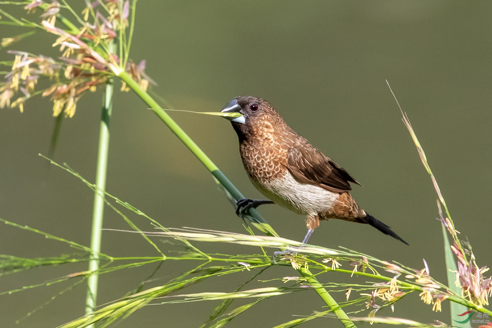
(1) depth of the brown bird
Tell me briefly.
Solution: Its depth is about 0.320 m.
(2) Which is the closer of the two, point (320, 185) or point (97, 69)? Tell me briefly.
Solution: The nearer one is point (97, 69).
(3) Is it point (288, 190) or point (107, 34) that's farther from the camera? Tell me briefly.
Solution: Farther: point (288, 190)
